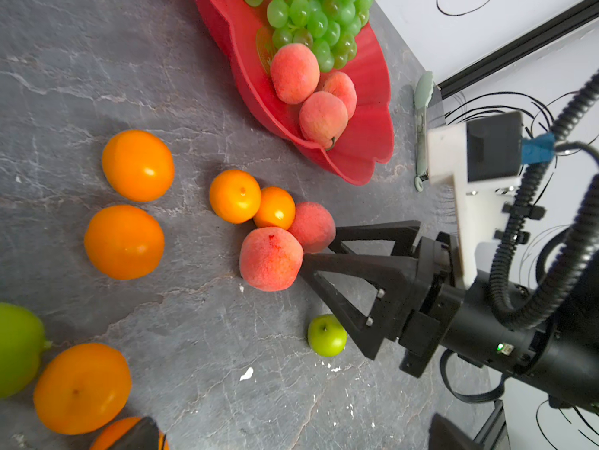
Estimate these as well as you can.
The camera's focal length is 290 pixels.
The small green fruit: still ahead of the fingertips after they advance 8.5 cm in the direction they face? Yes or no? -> Yes.
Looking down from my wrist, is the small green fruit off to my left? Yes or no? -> No.
